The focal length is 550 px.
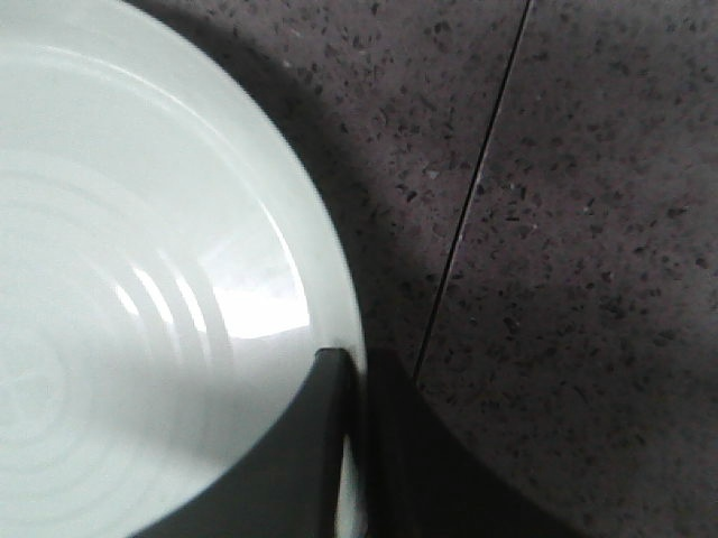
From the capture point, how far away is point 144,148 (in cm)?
14.1

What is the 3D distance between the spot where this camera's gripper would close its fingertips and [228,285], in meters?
0.045

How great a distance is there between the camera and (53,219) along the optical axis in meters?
0.143

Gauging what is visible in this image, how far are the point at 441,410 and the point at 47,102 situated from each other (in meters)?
0.130

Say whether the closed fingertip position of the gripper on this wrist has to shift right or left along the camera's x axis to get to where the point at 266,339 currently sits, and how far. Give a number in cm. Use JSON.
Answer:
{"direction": "left", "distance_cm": 2.3}

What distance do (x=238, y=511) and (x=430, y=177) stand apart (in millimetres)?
106

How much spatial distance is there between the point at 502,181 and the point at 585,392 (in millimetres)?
62

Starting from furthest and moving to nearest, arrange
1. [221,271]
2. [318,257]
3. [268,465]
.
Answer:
[221,271] → [318,257] → [268,465]

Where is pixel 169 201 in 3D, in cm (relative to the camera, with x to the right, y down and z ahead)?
(-4.7, -1.3, 14.2)

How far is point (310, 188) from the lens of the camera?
0.386ft

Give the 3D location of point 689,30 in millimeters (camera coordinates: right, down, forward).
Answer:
(89, -59, 148)

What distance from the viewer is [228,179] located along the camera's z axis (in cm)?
14.1

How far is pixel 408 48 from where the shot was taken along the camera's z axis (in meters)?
0.148

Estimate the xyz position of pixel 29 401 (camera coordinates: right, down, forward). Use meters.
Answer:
(-0.084, 0.039, 0.145)

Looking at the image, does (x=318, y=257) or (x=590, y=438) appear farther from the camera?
(x=590, y=438)

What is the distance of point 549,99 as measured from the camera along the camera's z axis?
149 millimetres

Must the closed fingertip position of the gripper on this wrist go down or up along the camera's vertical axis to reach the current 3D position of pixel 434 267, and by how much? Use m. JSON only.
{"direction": "up", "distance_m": 0.026}

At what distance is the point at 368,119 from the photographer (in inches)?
5.86

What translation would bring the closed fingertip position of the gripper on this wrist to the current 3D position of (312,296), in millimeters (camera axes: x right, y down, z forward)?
(-11, -19, 16)

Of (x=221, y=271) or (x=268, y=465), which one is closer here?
(x=268, y=465)

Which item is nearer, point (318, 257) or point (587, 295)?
point (318, 257)

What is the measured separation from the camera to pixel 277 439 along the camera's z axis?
0.262 ft

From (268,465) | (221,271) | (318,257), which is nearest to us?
(268,465)

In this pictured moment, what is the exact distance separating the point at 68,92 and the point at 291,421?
0.106m

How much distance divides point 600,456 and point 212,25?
6.16 inches

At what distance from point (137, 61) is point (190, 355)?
74 millimetres

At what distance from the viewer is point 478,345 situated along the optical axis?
0.152m
